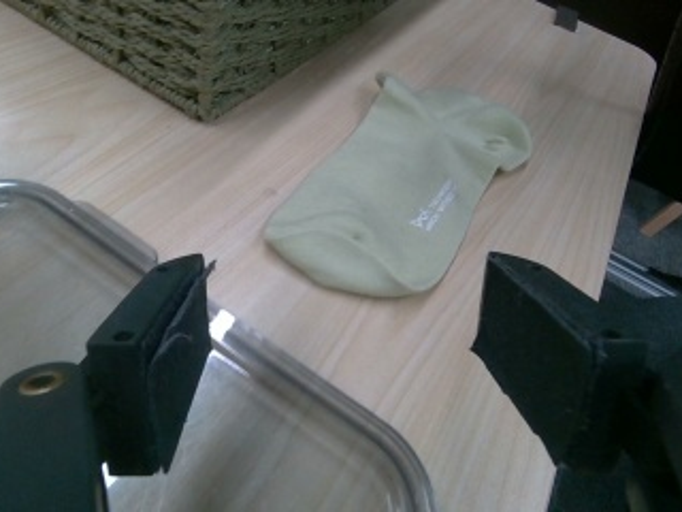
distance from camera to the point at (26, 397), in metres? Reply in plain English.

The point at (26, 397) is at a depth of 0.060 m.

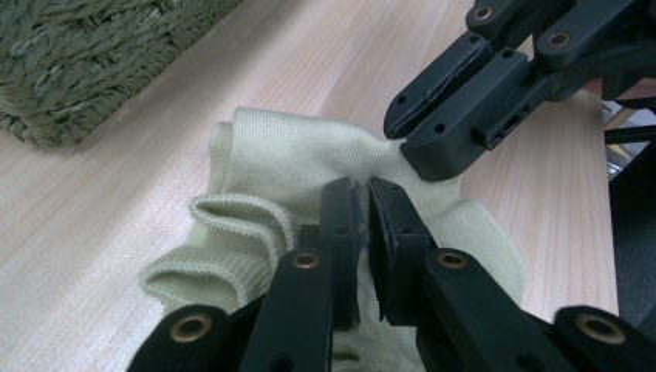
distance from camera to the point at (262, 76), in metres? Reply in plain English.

The point at (262, 76) is at a depth of 0.143 m.

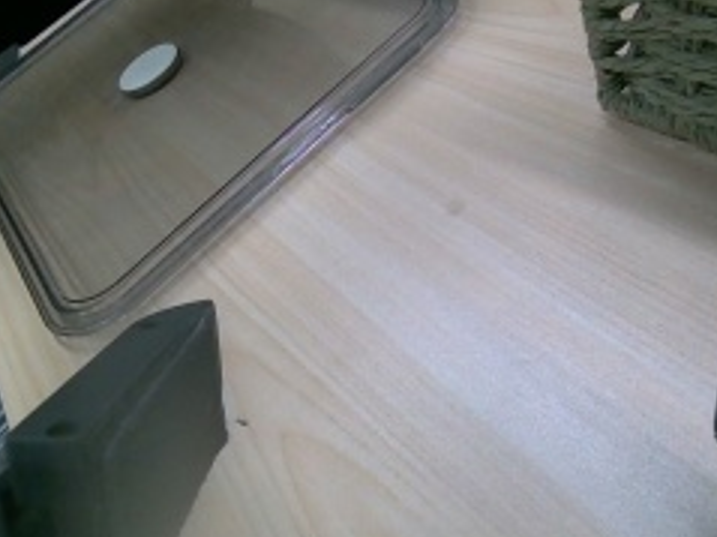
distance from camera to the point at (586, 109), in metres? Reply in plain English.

The point at (586, 109) is at a depth of 0.194 m.

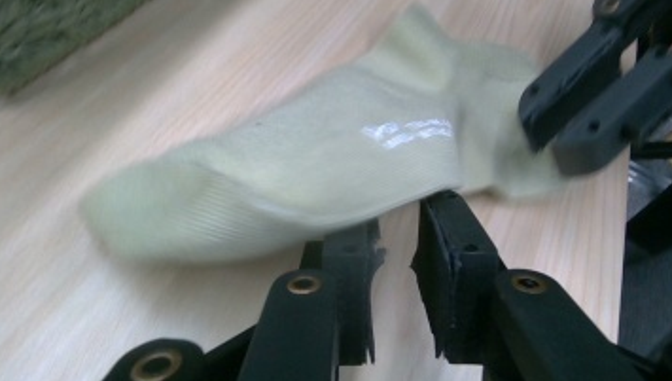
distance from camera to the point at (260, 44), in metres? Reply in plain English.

The point at (260, 44) is at a depth of 0.156 m.

